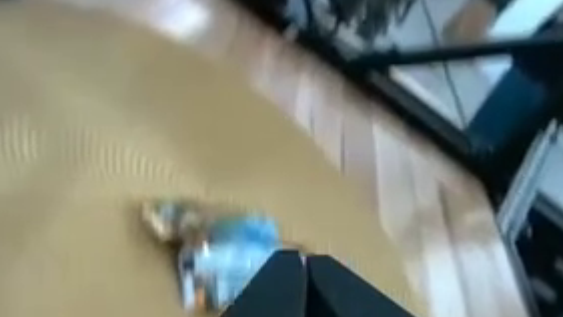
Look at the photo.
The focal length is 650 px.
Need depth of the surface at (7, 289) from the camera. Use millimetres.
I'd say 269mm.

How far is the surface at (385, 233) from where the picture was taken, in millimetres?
I'd estimate 545mm.

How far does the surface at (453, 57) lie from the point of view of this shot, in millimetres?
768mm or so.

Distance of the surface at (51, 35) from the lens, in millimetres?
I'd say 438mm.

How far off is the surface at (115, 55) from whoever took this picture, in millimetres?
Depth: 472mm.

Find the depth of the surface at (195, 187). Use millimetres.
Roughly 416mm from the viewpoint.

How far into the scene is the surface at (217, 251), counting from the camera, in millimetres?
Maybe 346mm.

